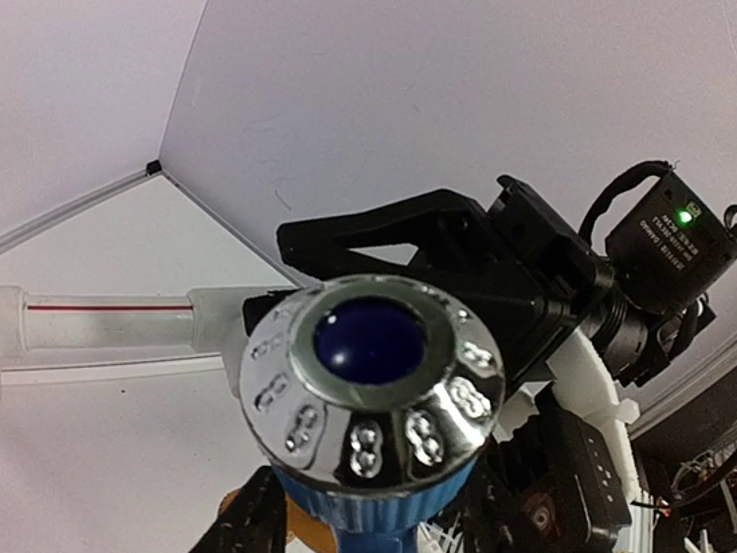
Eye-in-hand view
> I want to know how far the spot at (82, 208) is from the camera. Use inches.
27.6 inches.
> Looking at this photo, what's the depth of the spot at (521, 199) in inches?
6.7 inches.
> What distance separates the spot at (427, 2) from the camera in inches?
21.4 inches.
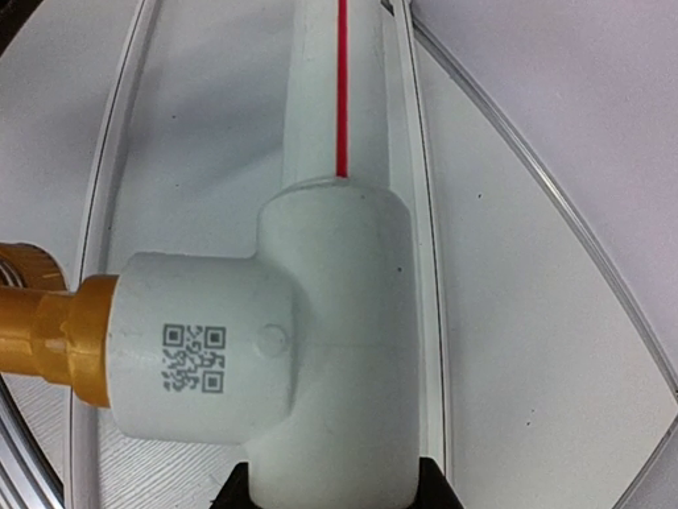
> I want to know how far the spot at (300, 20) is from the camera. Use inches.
4.2 inches.
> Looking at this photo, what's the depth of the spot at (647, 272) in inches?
21.8 inches.
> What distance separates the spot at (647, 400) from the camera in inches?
21.3 inches.
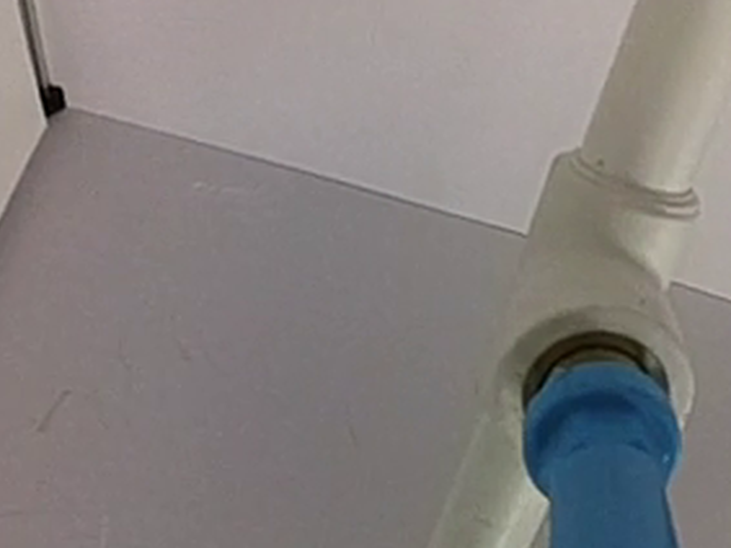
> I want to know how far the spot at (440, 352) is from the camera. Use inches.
32.5 inches.
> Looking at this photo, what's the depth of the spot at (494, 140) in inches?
30.8 inches.
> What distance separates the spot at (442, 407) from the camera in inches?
31.5 inches.
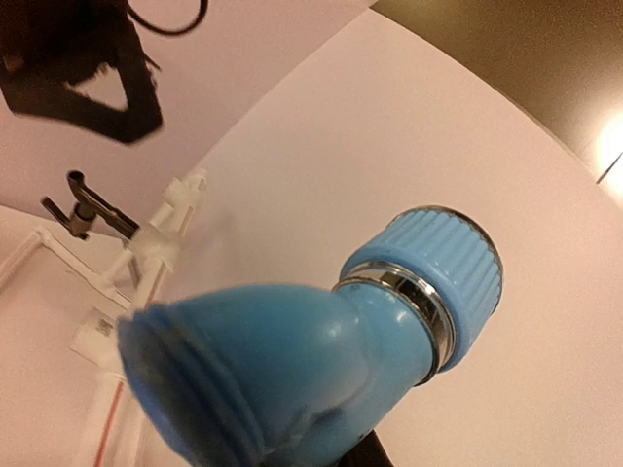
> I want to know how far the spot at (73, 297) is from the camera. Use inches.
23.8 inches.
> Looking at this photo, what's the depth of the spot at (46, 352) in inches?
18.3 inches.
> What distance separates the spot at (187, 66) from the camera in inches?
25.2 inches.
